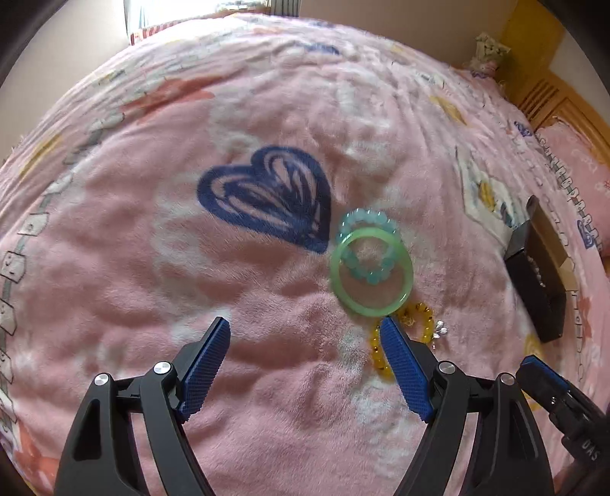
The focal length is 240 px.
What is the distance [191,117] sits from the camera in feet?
0.73

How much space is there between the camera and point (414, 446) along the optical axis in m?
0.13

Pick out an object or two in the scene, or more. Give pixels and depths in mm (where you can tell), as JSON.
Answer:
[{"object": "smooth green bangle", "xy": [371, 274]}, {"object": "teal beaded bracelet", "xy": [366, 225]}, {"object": "fuzzy pink blanket", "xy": [267, 381], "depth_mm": 144}]

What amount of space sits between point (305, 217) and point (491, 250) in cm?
22.6

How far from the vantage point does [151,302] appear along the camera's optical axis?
0.485 ft

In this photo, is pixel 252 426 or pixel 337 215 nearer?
pixel 252 426

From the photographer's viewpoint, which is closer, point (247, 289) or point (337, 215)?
point (247, 289)

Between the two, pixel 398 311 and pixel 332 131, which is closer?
pixel 398 311

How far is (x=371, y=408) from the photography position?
5.65 inches

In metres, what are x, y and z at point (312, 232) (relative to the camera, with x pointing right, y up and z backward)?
(0.008, 0.025, -0.197)

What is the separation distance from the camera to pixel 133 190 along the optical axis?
17.5 centimetres

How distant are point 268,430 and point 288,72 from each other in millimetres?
502

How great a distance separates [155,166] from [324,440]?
0.28 m

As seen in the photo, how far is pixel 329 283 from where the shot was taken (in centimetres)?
18.3

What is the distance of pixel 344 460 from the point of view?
0.395 feet

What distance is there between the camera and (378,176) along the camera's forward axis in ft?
0.75

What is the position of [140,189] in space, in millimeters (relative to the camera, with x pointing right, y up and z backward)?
(-156, 70, -177)

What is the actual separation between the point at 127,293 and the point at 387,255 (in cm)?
22.3
